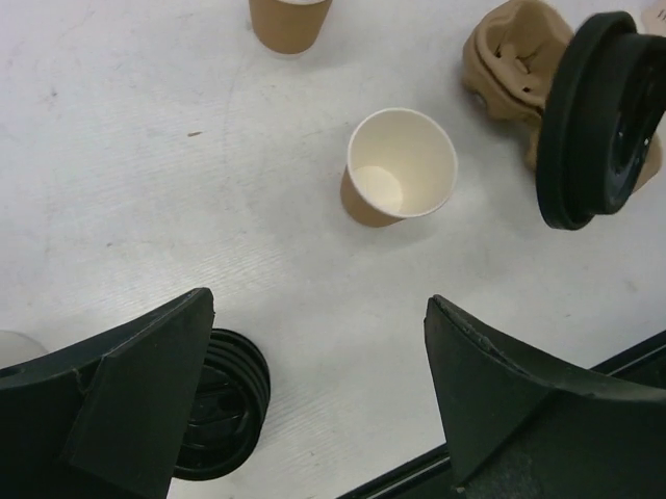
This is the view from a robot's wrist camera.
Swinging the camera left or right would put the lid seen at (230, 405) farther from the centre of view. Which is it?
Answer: right
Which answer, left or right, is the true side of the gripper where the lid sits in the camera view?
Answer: left
